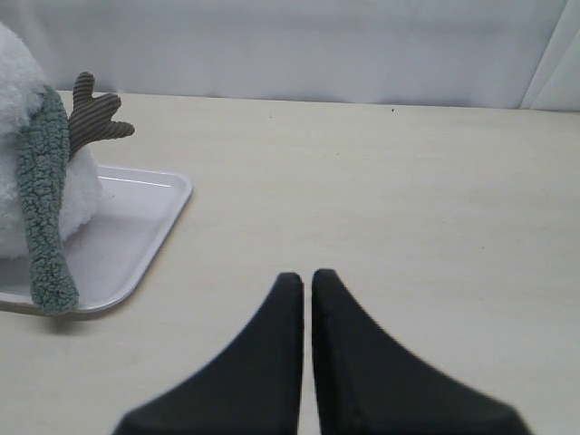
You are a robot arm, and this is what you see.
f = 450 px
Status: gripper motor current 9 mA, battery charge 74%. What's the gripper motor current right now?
9 mA
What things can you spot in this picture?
There is a fluffy white plush with a grey-green scarf and a brown twig-like arm, a pale tray, a light tabletop and two dark gripper fingers.
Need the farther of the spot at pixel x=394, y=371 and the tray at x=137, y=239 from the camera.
the tray at x=137, y=239
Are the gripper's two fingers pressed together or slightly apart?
They are slightly apart, with a narrow gap between them.
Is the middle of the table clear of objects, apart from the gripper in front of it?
Yes, the middle of the table is clear.
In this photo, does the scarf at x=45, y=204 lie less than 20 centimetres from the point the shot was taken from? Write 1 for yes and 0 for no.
0
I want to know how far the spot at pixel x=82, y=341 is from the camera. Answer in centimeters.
approximately 30.5 centimetres
